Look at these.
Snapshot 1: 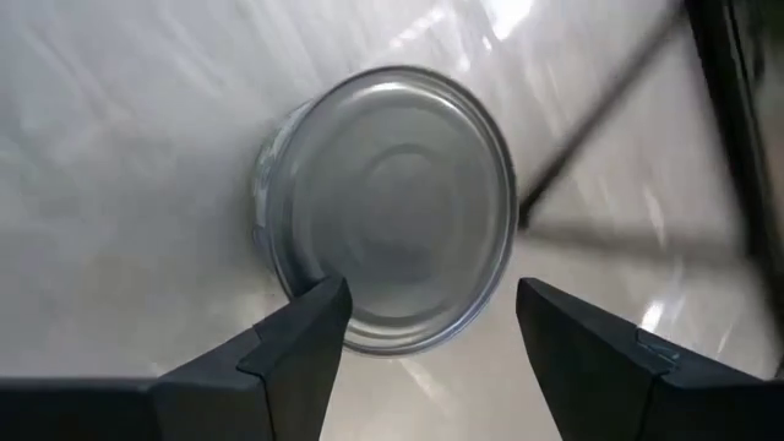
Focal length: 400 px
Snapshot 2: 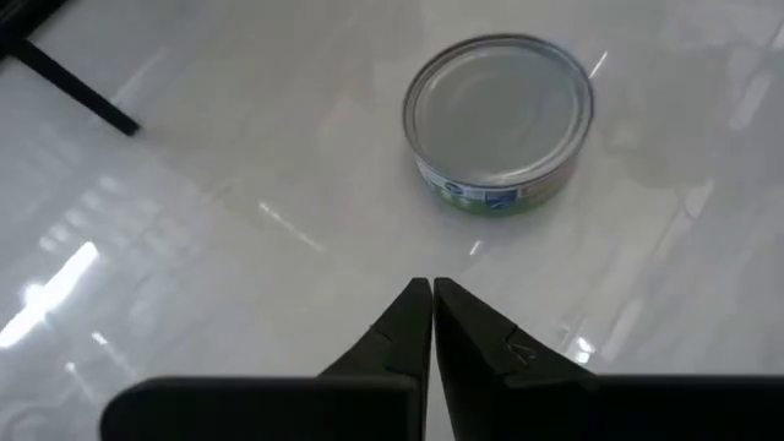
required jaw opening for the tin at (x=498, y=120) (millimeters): 84
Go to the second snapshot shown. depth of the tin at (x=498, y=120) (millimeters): 182
